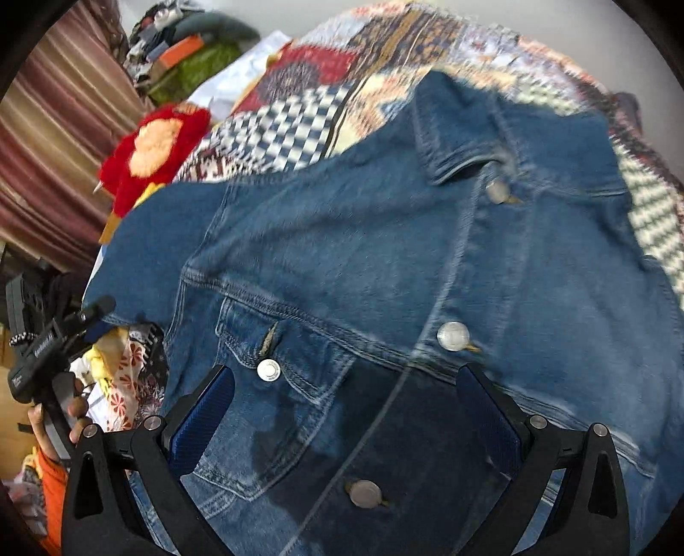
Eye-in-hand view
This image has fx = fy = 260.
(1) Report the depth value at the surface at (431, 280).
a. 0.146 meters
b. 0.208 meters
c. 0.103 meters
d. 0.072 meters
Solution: a. 0.146 meters
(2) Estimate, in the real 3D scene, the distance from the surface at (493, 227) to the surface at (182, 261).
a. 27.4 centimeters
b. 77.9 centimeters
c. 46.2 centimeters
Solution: a. 27.4 centimeters
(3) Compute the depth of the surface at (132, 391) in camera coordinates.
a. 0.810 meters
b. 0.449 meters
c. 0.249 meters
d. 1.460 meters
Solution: c. 0.249 meters
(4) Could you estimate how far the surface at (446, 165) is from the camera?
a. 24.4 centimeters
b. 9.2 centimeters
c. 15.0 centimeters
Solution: c. 15.0 centimeters
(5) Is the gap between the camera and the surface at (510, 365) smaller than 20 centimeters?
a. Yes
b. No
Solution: a. Yes
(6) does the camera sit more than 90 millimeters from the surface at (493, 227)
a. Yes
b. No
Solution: a. Yes
